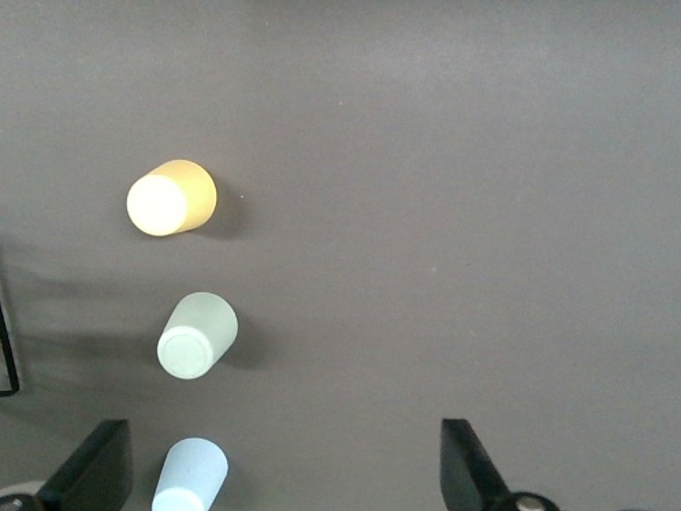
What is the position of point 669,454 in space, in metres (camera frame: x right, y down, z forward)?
(0.388, 0.235, 0.645)

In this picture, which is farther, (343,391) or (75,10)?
(343,391)

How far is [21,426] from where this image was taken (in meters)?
0.618

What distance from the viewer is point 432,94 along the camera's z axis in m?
0.541

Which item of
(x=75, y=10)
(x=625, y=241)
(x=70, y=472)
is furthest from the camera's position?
(x=625, y=241)

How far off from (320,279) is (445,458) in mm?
442

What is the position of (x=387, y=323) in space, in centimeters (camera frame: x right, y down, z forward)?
(5.2, 7.6, 59.8)

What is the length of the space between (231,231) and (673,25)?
489 mm

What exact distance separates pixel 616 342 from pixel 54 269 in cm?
63.7

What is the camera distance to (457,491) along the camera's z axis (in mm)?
133

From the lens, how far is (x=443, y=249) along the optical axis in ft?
1.902

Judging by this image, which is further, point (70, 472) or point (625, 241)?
point (625, 241)

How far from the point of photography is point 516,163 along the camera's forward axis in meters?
0.560

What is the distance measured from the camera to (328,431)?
0.628 metres

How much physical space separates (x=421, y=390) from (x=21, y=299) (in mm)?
471

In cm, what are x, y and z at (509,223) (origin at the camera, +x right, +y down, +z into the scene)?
(17.9, -3.4, 57.5)

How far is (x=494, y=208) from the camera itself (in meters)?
0.571

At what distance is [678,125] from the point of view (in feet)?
1.822

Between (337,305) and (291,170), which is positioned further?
(337,305)

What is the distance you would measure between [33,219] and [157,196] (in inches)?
7.62

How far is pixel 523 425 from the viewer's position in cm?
63.2

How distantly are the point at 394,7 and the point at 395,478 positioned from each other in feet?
1.738

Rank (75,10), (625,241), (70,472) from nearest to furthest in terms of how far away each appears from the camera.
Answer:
1. (70,472)
2. (75,10)
3. (625,241)
